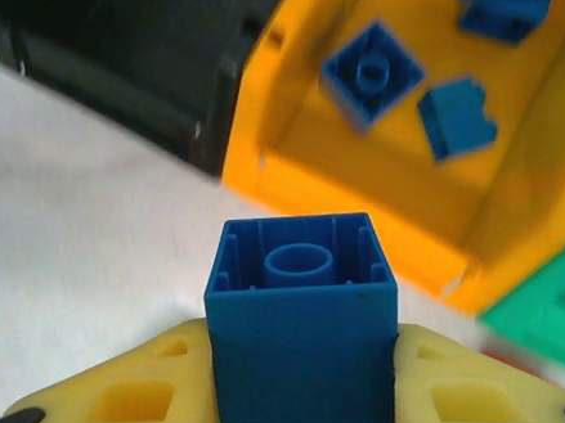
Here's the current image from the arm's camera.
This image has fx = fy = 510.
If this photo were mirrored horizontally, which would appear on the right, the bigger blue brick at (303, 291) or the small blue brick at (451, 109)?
the bigger blue brick
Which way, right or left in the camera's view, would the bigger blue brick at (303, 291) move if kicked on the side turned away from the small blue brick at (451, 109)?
right
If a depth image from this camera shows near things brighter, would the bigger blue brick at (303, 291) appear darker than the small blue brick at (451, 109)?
no
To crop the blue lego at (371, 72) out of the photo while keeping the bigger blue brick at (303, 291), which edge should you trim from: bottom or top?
top
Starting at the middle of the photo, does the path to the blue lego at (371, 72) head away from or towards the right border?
towards
